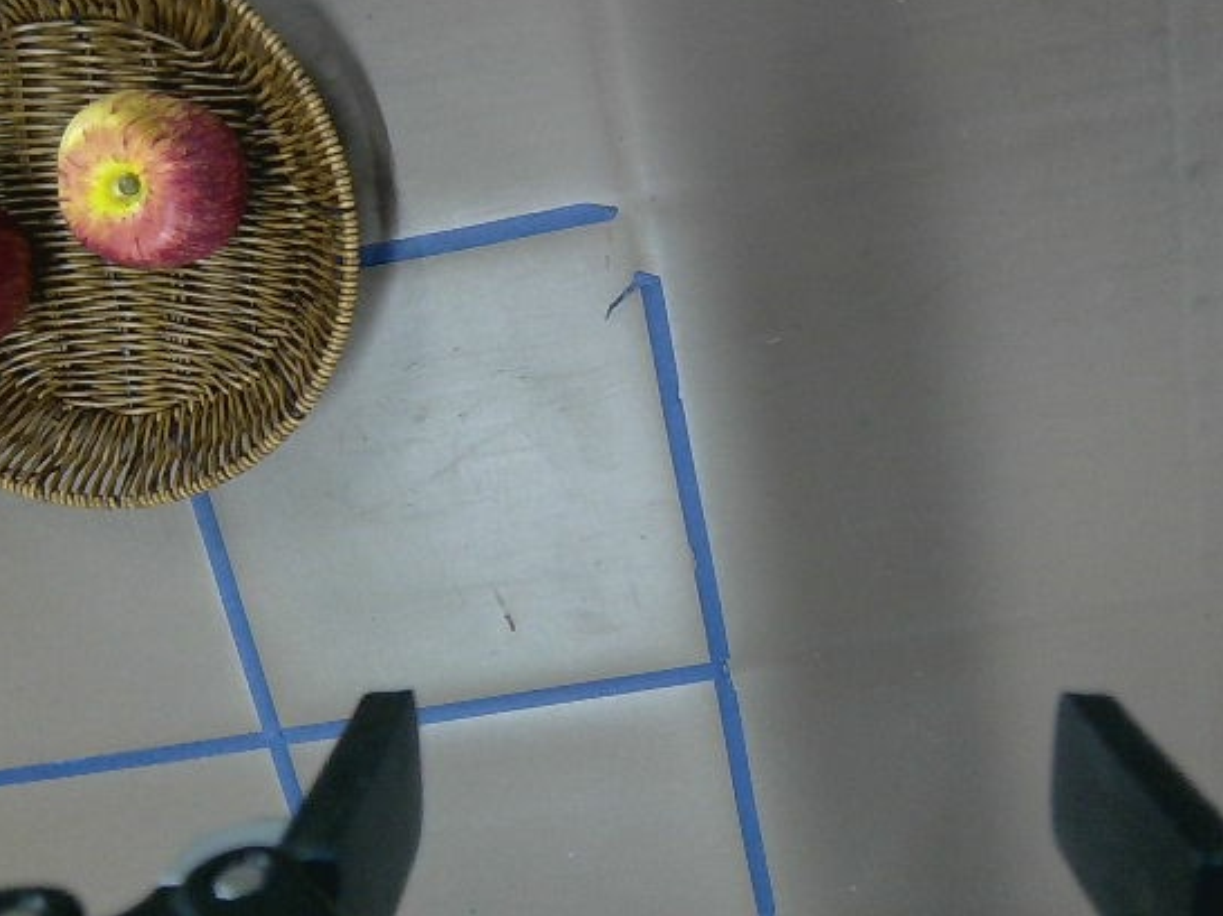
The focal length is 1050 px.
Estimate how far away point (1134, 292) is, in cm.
47.6
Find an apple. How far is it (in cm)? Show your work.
Position in the image: (153, 166)
Endpoints: (152, 92), (152, 267)
Apparent size = 267 − 92 = 175 px
Actual size ≈ 6.9 cm
Depth = focal length × actual size ÷ apparent size = 1050 × 6.9 ÷ 175 = 41.4 cm
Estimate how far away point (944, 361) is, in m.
0.488
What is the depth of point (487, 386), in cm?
49.8
